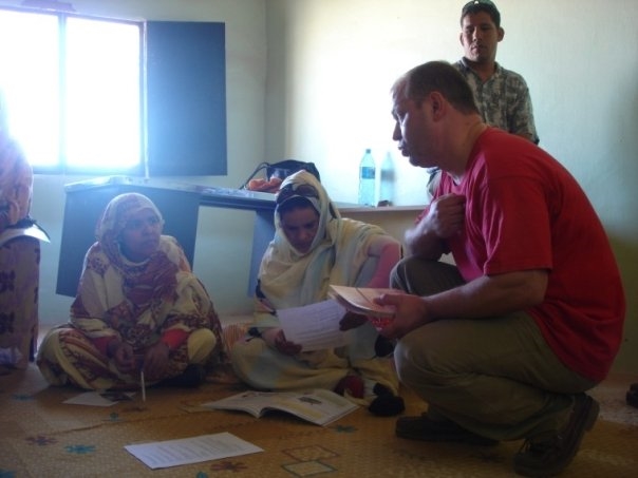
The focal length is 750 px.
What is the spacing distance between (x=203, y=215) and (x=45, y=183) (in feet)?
3.30

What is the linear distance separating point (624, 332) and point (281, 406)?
1545 mm

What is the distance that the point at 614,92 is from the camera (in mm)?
2963

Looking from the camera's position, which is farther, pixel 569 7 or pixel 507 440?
pixel 569 7

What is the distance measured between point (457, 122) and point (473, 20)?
4.82 ft

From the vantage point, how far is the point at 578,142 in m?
3.10

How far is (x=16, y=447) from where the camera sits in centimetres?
184

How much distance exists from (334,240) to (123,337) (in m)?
0.83

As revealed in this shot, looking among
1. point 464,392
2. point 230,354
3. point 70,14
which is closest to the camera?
point 464,392

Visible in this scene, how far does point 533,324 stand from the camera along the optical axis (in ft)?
5.35

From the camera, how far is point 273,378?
250 cm

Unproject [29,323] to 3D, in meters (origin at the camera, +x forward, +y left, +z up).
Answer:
(3.06, 1.18, -0.34)

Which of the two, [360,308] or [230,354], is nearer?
[360,308]

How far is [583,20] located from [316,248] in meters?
1.49

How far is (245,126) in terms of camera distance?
17.0 feet

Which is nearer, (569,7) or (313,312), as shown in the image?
(313,312)

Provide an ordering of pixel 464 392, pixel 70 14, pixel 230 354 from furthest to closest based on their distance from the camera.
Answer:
1. pixel 70 14
2. pixel 230 354
3. pixel 464 392

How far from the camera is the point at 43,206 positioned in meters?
4.46

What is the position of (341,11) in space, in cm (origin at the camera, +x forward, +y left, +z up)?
(449, -14, 137)

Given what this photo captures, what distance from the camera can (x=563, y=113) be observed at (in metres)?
3.14

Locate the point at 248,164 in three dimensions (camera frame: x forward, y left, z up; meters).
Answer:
(5.19, 0.49, 0.52)

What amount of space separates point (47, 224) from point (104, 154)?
22.4 inches

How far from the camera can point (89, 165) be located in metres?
4.64
